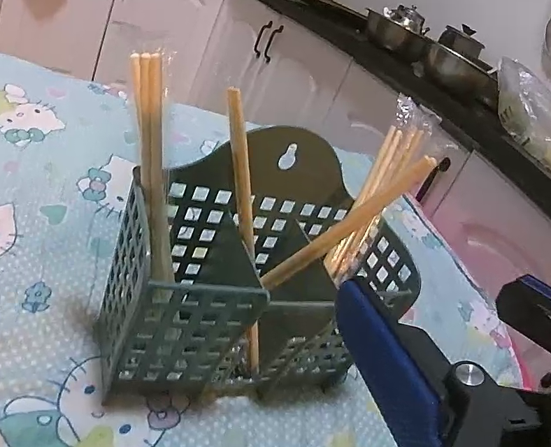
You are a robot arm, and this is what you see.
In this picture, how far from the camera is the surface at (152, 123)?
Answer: 198 millimetres.
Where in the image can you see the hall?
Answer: I can't tell, because I don't see any hall.
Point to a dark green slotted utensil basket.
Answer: (199, 337)
